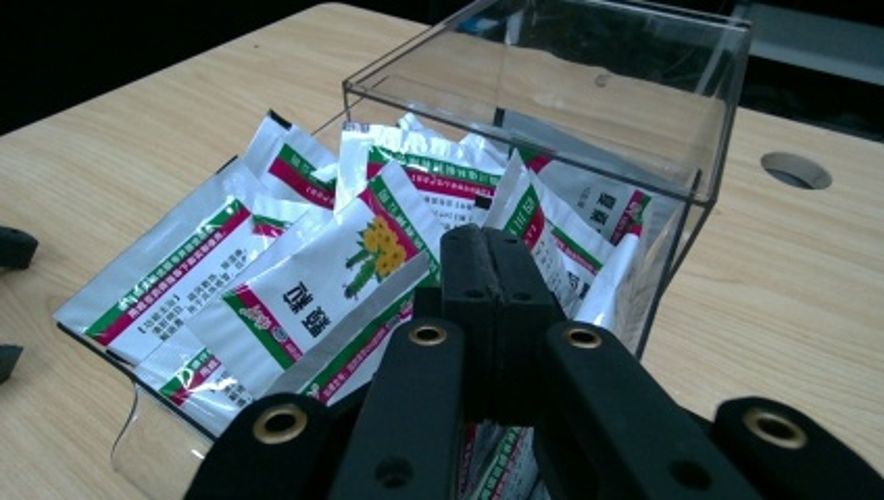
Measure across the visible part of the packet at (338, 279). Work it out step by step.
True size ≈ 7.9 cm
Opposite edges: (228, 366), (428, 210)
Size in the image = √((428 - 228)² + (366 - 210)²) = 254 px
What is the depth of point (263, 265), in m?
0.137
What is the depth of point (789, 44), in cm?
140.7
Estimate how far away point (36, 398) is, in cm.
21.1
